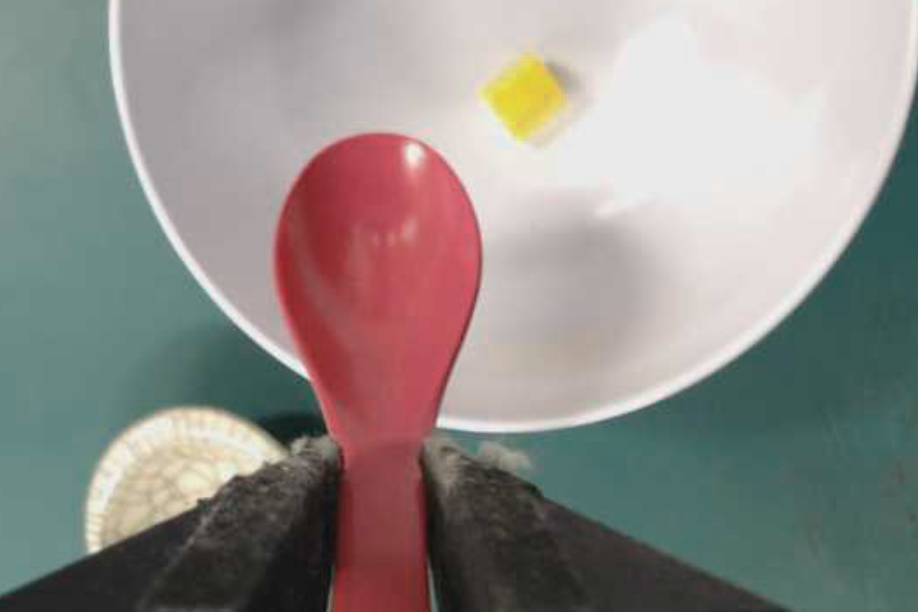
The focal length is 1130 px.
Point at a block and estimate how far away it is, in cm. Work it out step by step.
Pixel: (524, 94)
Edge pixels: (500, 118), (554, 74)
Size in the image = sqrt((554 - 500)^2 + (118 - 74)^2) = 70 px
Real size: about 1.6 cm
Depth = focal length * real size / size in the image = 1130 * 1.6 / 70 = 25.8 cm
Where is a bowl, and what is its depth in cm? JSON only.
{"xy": [717, 242], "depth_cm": 25.3}
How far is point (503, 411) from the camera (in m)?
0.239
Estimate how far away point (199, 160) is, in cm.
24.4
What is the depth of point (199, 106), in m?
0.242
